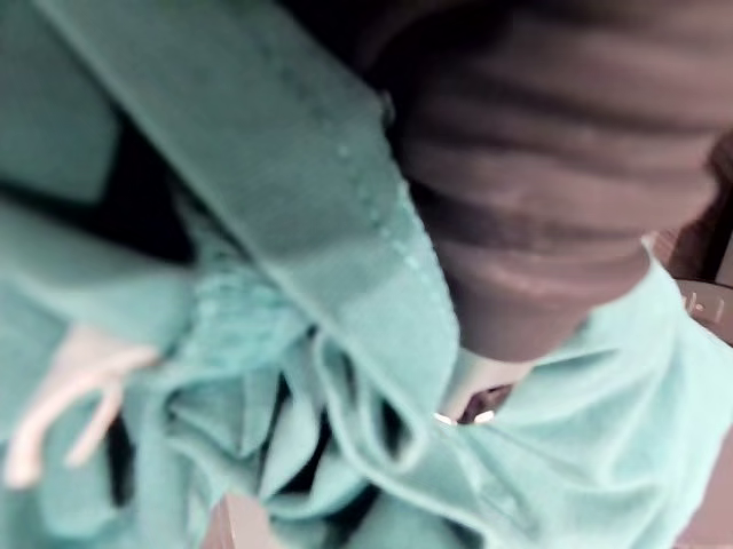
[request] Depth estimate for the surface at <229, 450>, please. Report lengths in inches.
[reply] 2.7 inches
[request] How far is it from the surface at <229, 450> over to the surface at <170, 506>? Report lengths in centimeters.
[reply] 2.3 centimeters
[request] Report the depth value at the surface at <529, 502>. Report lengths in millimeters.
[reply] 91 millimeters
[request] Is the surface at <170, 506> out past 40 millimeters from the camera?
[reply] yes
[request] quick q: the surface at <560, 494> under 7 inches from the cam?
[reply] yes
